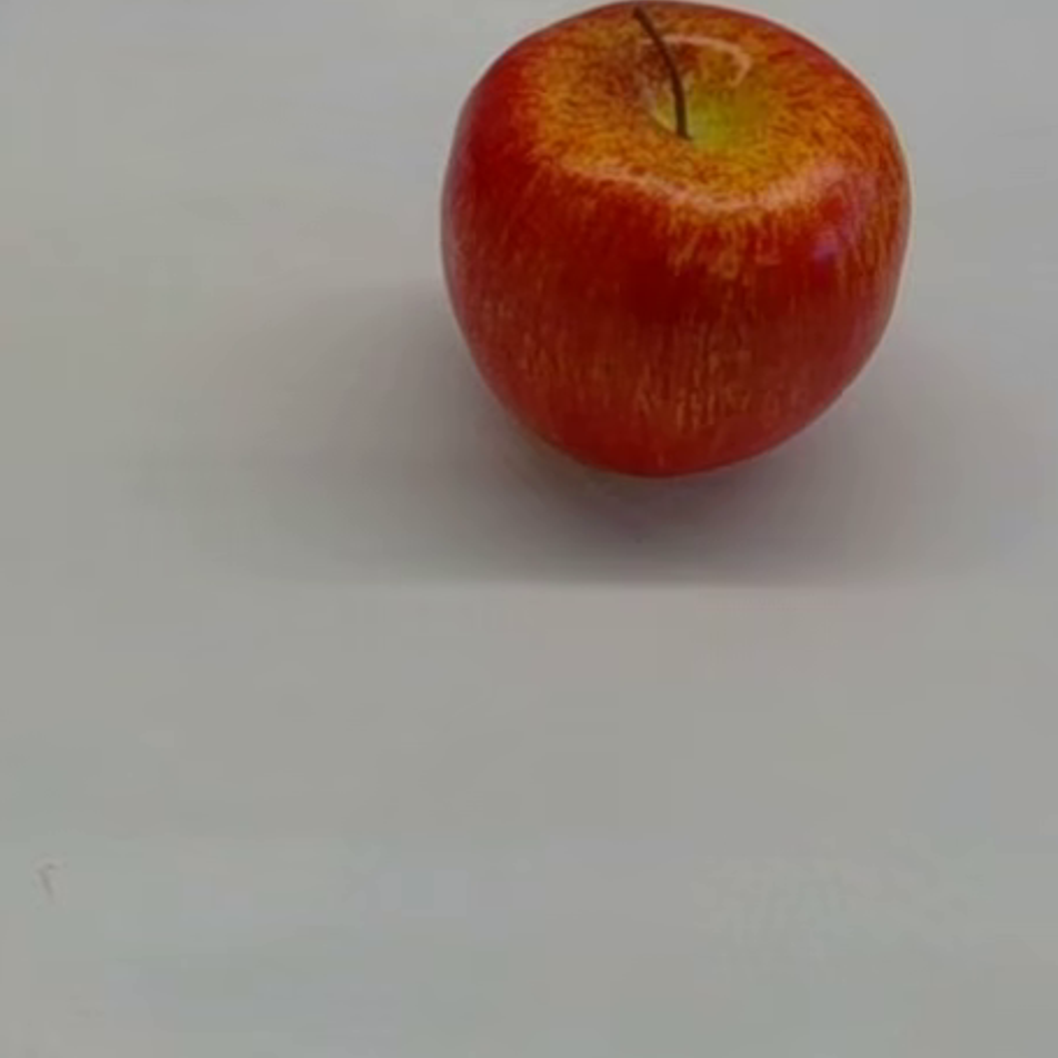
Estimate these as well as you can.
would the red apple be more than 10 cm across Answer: no
